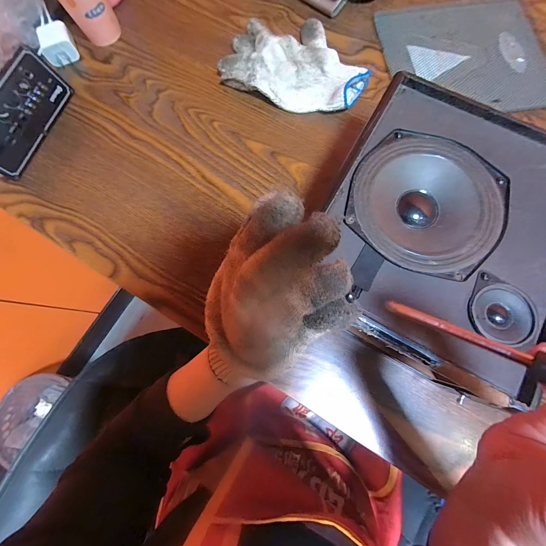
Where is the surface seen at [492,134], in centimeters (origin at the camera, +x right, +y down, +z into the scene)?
(20.2, -12.7, 24.3)

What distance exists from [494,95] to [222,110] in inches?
14.40

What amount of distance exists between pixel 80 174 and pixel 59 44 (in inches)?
7.31

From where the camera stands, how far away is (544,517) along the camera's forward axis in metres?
0.104

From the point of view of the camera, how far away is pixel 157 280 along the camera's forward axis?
1.019 ft

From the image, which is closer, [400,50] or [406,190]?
[406,190]

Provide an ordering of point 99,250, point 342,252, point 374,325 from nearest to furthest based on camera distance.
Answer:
1. point 374,325
2. point 342,252
3. point 99,250

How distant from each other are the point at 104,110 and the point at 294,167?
268 millimetres

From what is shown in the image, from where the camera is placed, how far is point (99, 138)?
0.345 m

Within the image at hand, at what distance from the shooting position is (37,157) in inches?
13.50

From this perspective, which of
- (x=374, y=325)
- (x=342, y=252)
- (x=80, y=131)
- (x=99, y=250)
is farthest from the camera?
(x=80, y=131)

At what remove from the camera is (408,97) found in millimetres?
251

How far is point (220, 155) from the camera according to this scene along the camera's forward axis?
0.345 m

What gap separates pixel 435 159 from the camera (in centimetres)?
24.2

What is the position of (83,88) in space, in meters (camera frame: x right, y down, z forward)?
(-0.262, -0.254, 0.364)

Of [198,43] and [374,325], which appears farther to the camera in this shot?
[198,43]

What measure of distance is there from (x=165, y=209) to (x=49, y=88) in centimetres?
21.7

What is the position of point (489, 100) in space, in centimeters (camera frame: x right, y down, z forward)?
(29.2, -23.3, 35.6)

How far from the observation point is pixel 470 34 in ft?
1.216

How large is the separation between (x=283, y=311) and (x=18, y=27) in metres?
0.530

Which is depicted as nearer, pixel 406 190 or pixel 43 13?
pixel 406 190

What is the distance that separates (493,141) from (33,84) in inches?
20.16

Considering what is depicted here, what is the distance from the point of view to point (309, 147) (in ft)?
1.136
